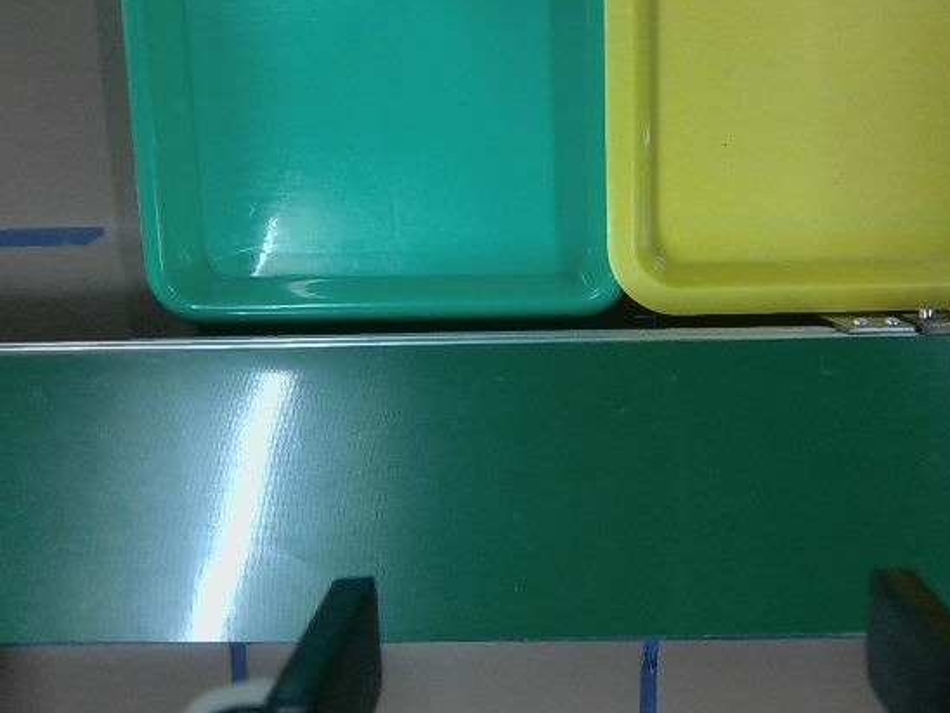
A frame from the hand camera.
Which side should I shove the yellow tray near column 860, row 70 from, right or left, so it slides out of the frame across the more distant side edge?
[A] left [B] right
B
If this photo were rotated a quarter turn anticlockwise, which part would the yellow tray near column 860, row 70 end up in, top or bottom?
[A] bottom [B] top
B
